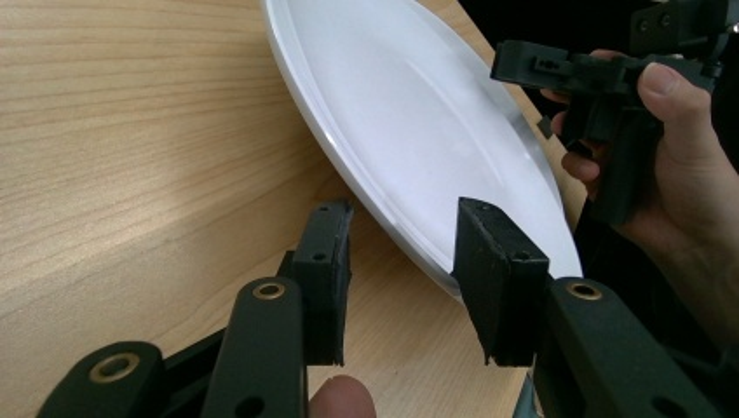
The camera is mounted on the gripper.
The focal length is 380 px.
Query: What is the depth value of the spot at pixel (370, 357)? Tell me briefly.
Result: Close to 140 mm.
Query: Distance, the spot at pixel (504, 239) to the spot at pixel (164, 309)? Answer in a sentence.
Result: My estimate is 92 mm.
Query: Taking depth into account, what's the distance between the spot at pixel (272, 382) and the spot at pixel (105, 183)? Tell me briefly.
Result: Around 94 mm.
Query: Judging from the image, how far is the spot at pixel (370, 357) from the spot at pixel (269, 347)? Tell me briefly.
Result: Close to 92 mm.
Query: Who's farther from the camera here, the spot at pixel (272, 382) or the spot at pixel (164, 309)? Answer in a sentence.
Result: The spot at pixel (164, 309), it's more distant.
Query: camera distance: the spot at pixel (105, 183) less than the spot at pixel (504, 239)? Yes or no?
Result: No
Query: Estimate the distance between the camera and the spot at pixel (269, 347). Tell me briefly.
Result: About 55 mm from the camera.
